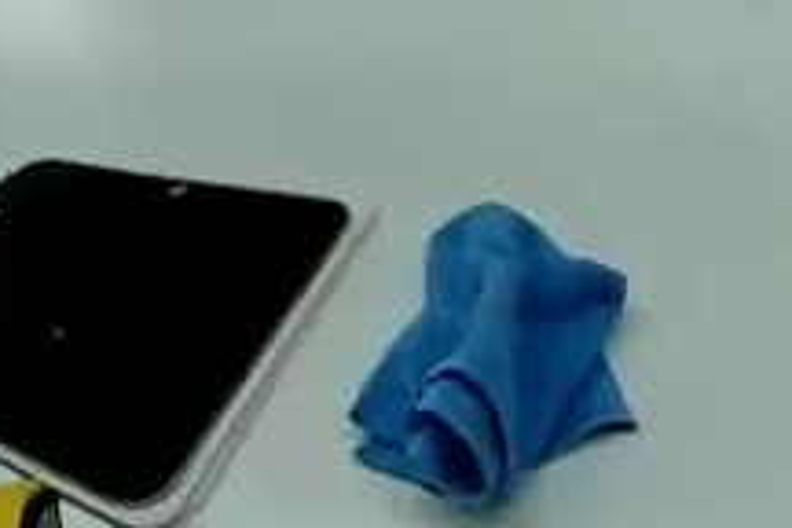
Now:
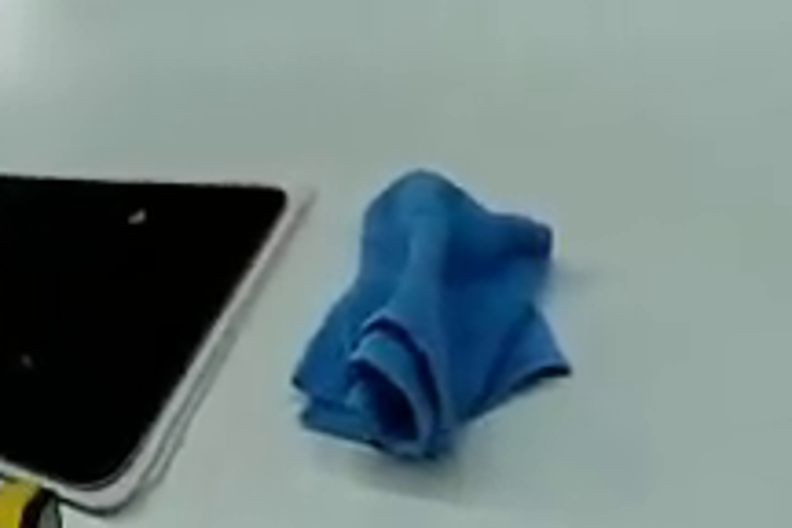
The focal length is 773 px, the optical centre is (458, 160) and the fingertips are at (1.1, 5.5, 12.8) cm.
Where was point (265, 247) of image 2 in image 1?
[325, 265]
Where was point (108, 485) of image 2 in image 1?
[151, 505]
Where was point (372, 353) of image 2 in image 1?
[439, 404]
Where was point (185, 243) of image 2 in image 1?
[240, 251]
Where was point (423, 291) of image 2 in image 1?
[494, 339]
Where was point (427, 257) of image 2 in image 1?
[500, 302]
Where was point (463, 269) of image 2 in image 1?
[535, 314]
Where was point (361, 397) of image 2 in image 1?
[424, 445]
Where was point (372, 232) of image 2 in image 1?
[438, 264]
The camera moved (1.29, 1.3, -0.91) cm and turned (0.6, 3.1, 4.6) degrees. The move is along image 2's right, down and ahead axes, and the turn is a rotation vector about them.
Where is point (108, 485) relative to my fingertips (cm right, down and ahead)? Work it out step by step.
In image 1: (151, 505)
Lens distortion: large, but it has little effect on this depth
Corrected for the turn = (151, 505) rotated by (-0.6, -3.1, -4.6) degrees = (130, 549)
Shift in y = 549 - 485 = 64 px
Pixels from centre = 549 - 160 = 389 px
Depth = (focal length · move down - pixels from centre · move ahead) / shift = (773 · 1.3 - 389 · (-0.91)) / 64 = (1004.9 - (-353.99)) / 64 = 1358.89 / 64 = 21.2 cm
Right of the camera ≈ -11.2 cm
Down from the camera ≈ 10.3 cm
Offset = (right, down, depth) - fingertips = (-11.2, 10.3, 21.2) - (1.1, 5.5, 12.8) = (-12.3, 4.8, 8.4) cm
Would the fingertips close on that exact spot? no
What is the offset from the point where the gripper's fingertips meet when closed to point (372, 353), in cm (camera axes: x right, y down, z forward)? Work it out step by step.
In image 1: (439, 404)
Lens distortion: small
Corrected for the turn = (439, 404) rotated by (-0.6, -3.1, -4.6) degrees = (417, 416)
Shift in y = 416 - 353 = 63 px
Pixels from centre = 416 - 160 = 256 px
Depth = (focal length · move down - pixels from centre · move ahead) / shift = (773 · 1.3 - 256 · (-0.91)) / 63 = (1004.9 - (-232.96)) / 63 = 1237.86 / 63 = 19.6 cm
Right of the camera = (x - centre x) · depth / focal length = (372 - 458) · 19.6 / 773 = -2.2 cm
Down from the camera = (y - centre y) · depth / focal length = (353 - 160) · 19.6 / 773 = 4.9 cm
Offset = (right, down, depth) - fingertips = (-2.2, 4.9, 19.6) - (1.1, 5.5, 12.8) = (-3.3, -0.6, 6.8) cm
Would the fingertips close on that exact spot? no
